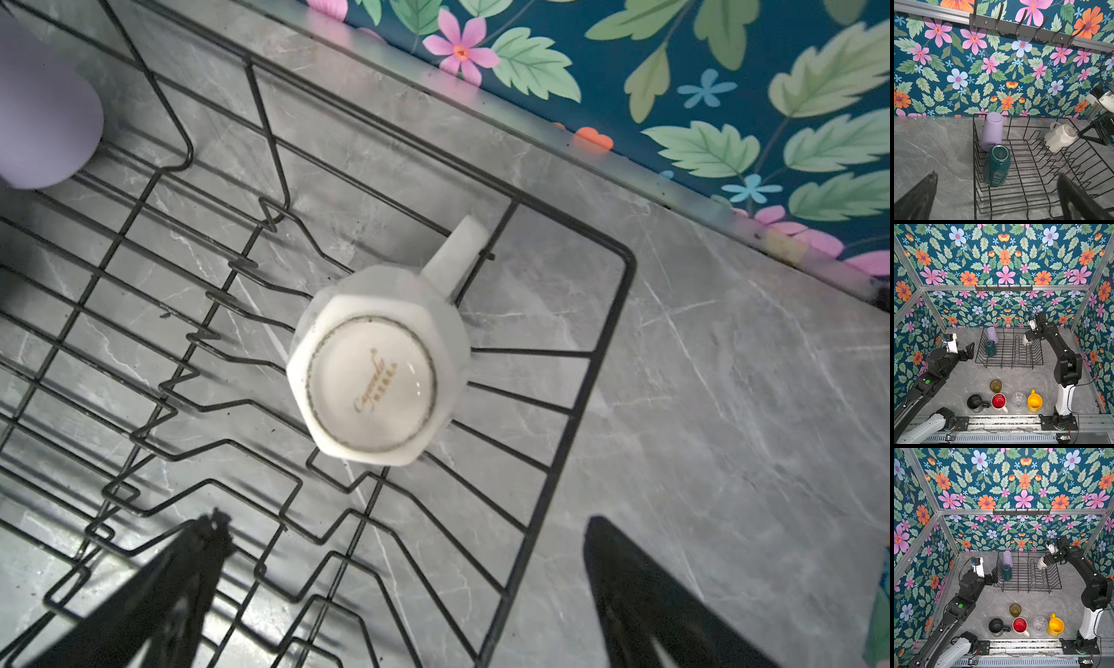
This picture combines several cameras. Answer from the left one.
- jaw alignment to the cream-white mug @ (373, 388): 0.007 metres left, then 0.008 metres up
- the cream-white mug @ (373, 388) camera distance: 0.132 metres
